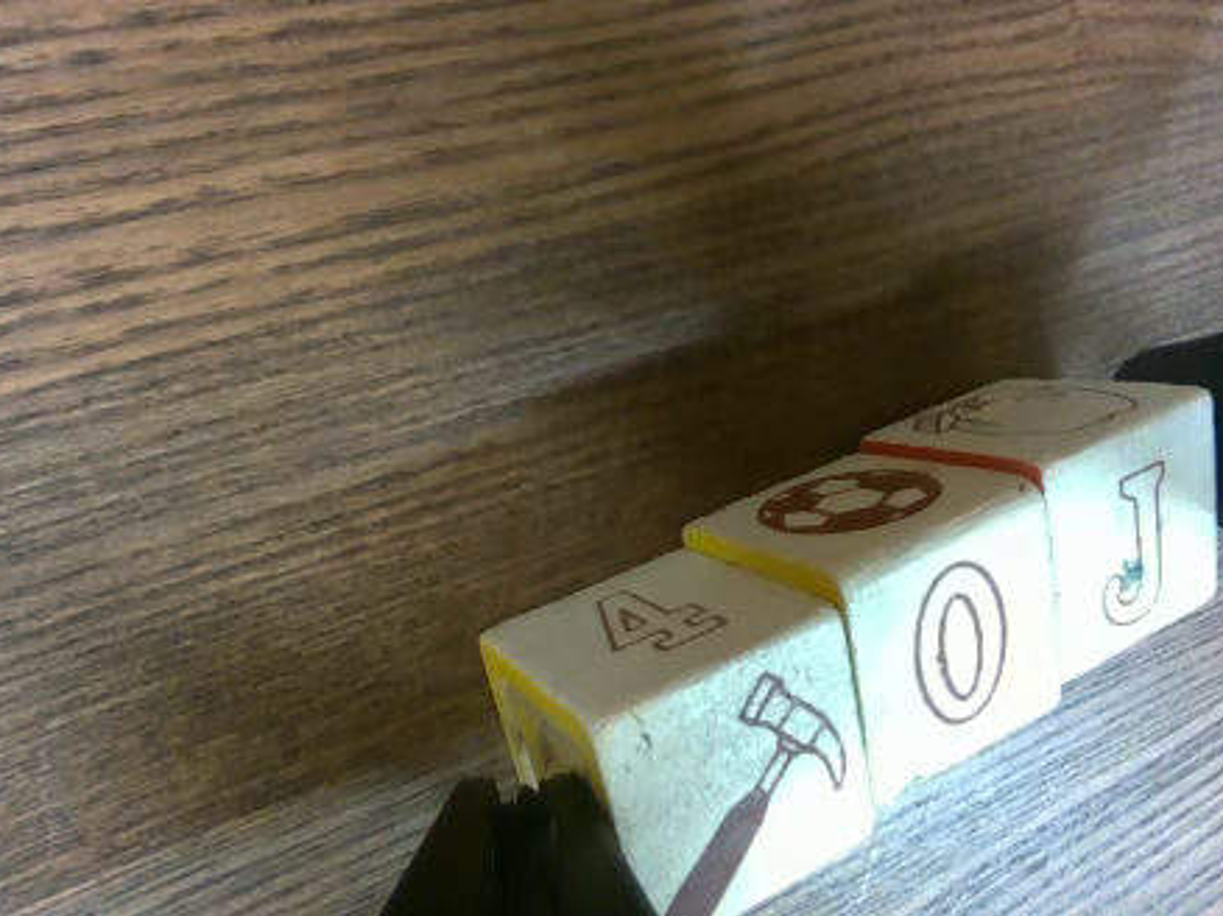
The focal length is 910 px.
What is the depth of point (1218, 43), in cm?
14.7
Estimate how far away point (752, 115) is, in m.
0.114
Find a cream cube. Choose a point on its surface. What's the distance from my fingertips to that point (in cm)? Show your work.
Where the fingertips would meet: pixel (516, 825), depth ~ 9.5 cm
Cream cube: pixel (906, 540), depth ~ 9.6 cm
Ahead = object depth - fingertip depth = 9.6 - 9.5 = 0.1 cm
Right of the fingertips ~ 4.1 cm
Down from the fingertips ~ -3.0 cm
Straight-line distance = sqrt(ahead**2 + right**2 + down**2) = sqrt(0.1**2 + 4.1**2 + (-3.0)**2) = 5.1 cm
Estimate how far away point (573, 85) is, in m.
0.103
